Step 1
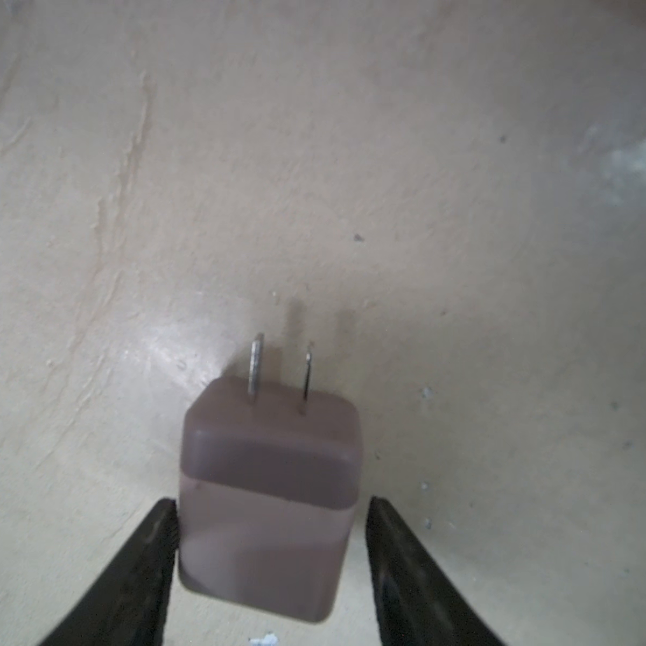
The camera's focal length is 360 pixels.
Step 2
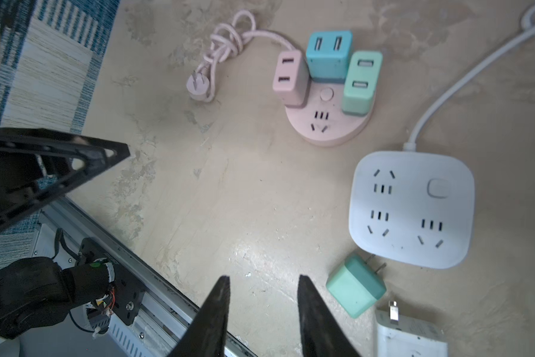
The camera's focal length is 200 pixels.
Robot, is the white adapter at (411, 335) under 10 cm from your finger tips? No
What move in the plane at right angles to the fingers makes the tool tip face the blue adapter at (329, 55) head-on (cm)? 6.4 cm to the right and 9.7 cm up, then it's aligned.
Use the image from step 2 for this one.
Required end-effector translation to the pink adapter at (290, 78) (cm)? Move the gripper 2.9 cm to the right, 7.8 cm up and 15.8 cm forward.
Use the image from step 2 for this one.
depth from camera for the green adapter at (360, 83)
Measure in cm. Approximately 17.6 cm.
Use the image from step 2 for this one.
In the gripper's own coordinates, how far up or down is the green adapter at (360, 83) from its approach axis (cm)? Jog 7.6 cm up.
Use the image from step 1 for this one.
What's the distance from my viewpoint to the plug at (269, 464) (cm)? Somewhere near 7.8 cm.
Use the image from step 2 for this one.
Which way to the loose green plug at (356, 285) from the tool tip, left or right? Looks like right.
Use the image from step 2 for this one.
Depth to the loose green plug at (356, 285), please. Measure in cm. Depth: 20.4 cm.
